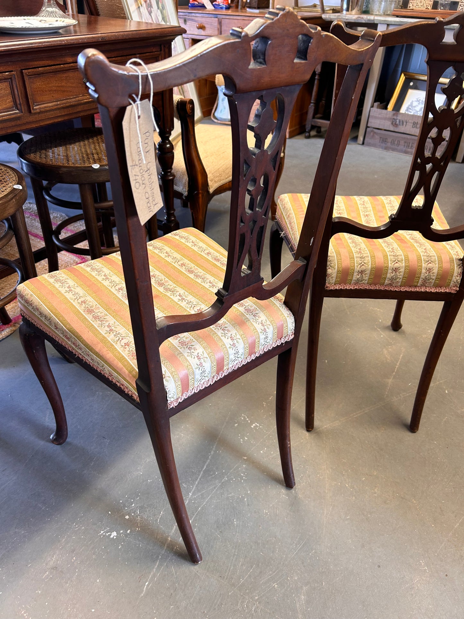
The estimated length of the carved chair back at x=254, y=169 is 19.9 inches.
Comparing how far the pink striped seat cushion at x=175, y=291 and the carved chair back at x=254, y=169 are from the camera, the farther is the pink striped seat cushion.
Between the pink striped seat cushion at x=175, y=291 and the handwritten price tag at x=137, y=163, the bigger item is the pink striped seat cushion.
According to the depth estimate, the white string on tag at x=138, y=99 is 26.6 inches from the camera.
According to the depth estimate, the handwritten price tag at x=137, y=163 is 27.7 inches from the camera.
